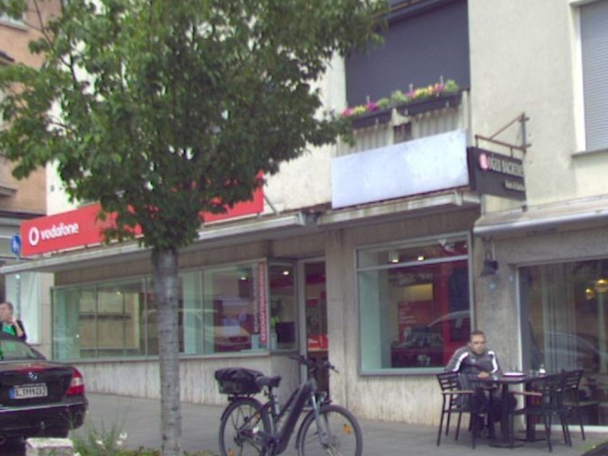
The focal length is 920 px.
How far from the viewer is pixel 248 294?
16.5 m

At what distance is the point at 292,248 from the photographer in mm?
14263

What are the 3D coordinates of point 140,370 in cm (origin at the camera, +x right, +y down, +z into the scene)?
(-294, 252, 1673)

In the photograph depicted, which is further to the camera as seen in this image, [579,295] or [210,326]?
[210,326]

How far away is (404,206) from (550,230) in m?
1.91

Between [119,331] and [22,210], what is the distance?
392 cm

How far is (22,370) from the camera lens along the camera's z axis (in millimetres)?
9880

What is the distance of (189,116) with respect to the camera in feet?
25.1

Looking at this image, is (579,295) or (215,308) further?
(215,308)

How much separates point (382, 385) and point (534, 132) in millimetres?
4079

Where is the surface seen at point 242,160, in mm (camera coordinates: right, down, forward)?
(-510, -547, 7886)

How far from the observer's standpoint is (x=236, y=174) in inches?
320

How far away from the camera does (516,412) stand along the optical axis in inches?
391

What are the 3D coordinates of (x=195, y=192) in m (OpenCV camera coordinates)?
(-0.94, -0.29, 8.13)

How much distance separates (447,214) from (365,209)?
1.43m

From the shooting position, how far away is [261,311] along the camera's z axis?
14510 millimetres

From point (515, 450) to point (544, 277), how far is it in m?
2.97

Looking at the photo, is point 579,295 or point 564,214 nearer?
point 564,214

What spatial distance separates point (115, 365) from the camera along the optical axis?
17.3 m

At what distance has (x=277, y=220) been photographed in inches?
509

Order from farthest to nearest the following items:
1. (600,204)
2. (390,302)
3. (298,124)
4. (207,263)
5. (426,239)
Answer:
1. (207,263)
2. (390,302)
3. (426,239)
4. (600,204)
5. (298,124)

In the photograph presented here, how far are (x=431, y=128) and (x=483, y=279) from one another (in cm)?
219

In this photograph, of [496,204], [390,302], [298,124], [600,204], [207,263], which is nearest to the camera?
[298,124]
